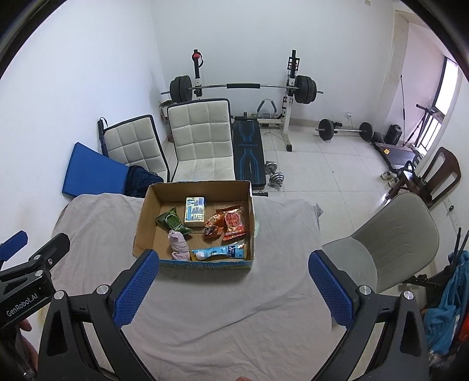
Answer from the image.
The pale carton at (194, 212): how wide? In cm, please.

6.7 cm

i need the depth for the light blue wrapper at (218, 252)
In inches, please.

20.0 in

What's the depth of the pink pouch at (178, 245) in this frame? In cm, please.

49.0 cm

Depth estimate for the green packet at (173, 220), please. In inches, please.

21.9 in

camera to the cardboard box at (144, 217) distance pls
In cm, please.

51.4 cm

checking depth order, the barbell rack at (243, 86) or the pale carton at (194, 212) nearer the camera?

The pale carton

